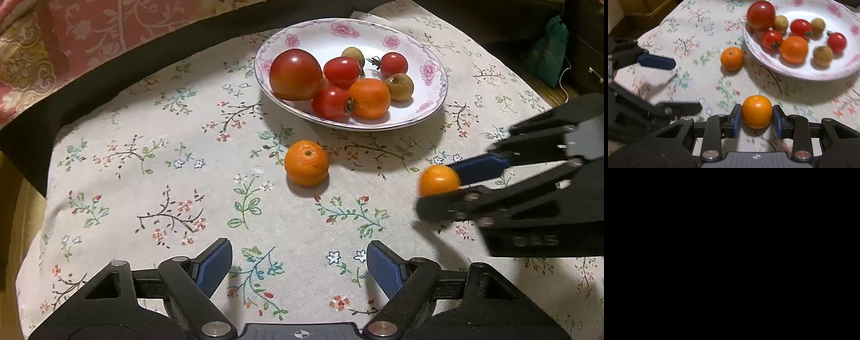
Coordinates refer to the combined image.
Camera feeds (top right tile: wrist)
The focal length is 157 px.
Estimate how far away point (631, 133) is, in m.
0.083
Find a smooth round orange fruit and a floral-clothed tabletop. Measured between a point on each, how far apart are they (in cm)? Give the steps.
Smooth round orange fruit: at (757, 111), depth ≈ 13.2 cm
Floral-clothed tabletop: at (692, 27), depth ≈ 28.7 cm
Difference across the image ≈ 17.8 cm
Depth difference = 28.7 − 13.2 = 15.5 cm
Distance = √(difference across the image² + depth difference²) = √(17.8² + 15.5²) = 23.6 cm
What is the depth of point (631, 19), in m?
0.797
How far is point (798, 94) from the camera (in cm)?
18.2
